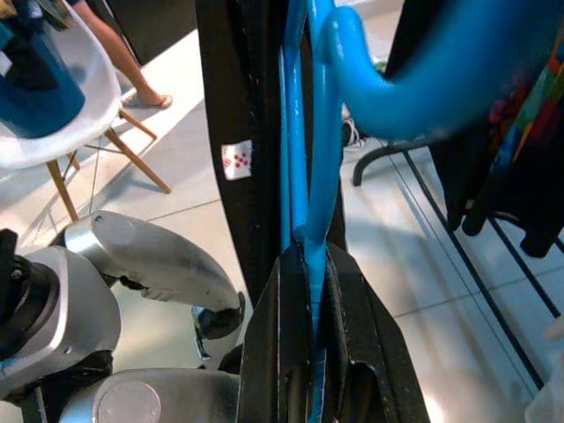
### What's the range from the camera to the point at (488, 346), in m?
Approximately 0.850 m.

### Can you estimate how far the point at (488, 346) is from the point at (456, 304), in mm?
Close to 118 mm.

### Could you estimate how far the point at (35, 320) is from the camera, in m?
I'd say 0.283 m.

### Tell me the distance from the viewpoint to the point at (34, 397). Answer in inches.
About 11.5 in from the camera.

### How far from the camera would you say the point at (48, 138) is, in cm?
I'd say 95.1 cm.

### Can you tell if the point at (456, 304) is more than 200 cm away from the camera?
no

